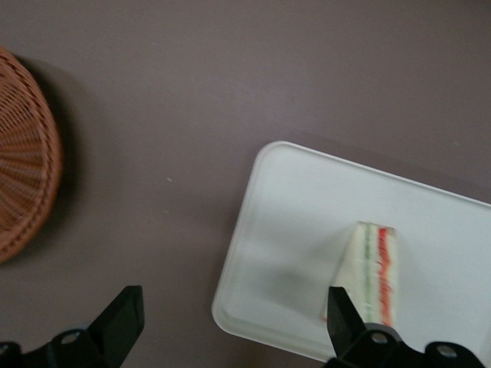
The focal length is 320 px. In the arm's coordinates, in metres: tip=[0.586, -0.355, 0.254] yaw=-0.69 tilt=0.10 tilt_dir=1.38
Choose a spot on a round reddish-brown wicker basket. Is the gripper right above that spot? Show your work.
Round reddish-brown wicker basket: pixel (29, 139)
Going straight down, the gripper lands at: (260, 214)
Gap right in the image ~ -0.291 m
Gap up in the image ~ 0.102 m
Image right, in the arm's axes = (cos(yaw), sin(yaw)) = (cos(-0.69), sin(-0.69)) = (0.771, -0.637)
Image up, in the arm's axes = (-sin(yaw), cos(yaw)) = (0.637, 0.771)
Move = gap right * image right + gap up * image up = -0.291 * (0.771, -0.637) + 0.102 * (0.637, 0.771) = (-0.159, 0.264) m
Target = tip + move = (0.586, -0.355) + (-0.159, 0.264) = (0.427, -0.091) m
Distance to move = sqrt((-0.159)**2 + 0.264**2) = 0.308 m
Lined up (within 0.02 m)? 0.308 >= 0.02, so no
